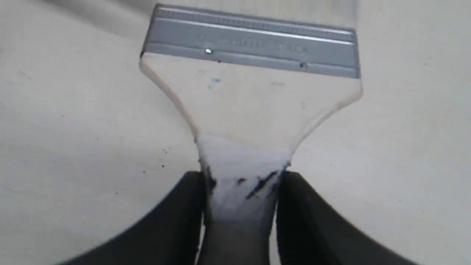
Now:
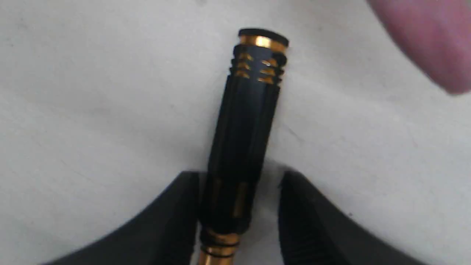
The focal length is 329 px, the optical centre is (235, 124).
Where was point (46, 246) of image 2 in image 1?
out of view
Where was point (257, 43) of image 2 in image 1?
out of view
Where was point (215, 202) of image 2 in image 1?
moved
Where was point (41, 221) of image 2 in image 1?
out of view
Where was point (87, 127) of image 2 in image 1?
out of view
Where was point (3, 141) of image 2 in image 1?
out of view
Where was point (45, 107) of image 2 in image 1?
out of view
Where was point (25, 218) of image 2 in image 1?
out of view
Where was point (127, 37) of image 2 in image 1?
out of view
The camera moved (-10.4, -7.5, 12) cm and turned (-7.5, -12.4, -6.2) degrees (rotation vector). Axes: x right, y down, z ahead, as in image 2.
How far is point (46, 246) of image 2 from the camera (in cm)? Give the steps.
In image 1: out of view, so can't triangulate
Estimated depth ≈ 12.6 cm
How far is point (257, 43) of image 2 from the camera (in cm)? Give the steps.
In image 1: out of view, so can't triangulate
Estimated depth ≈ 10.1 cm
